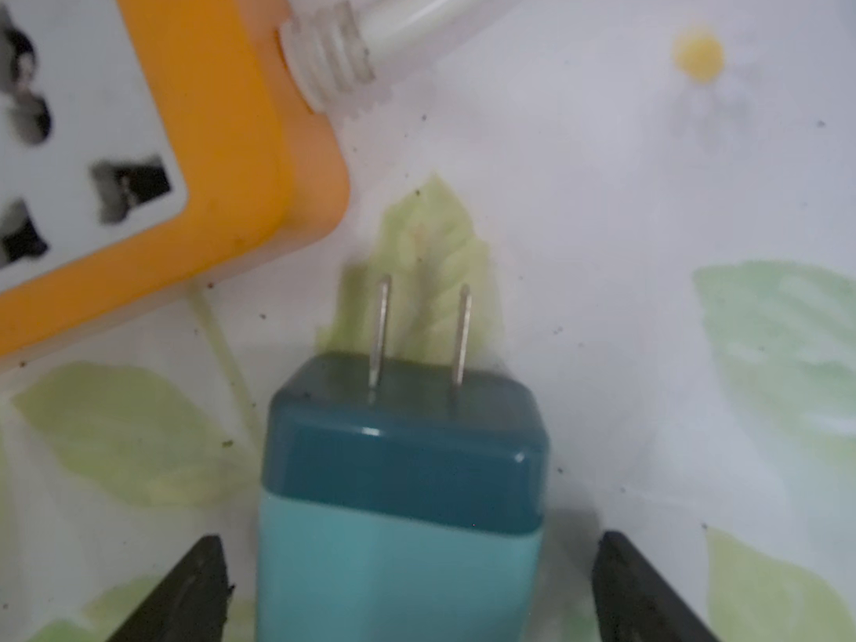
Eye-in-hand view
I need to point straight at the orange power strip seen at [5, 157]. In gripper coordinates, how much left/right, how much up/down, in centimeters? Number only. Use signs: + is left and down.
[5.5, -6.9]
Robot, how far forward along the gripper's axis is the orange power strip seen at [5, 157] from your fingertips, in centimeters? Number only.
0.7
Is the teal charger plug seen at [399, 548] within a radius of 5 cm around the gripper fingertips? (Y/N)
Y
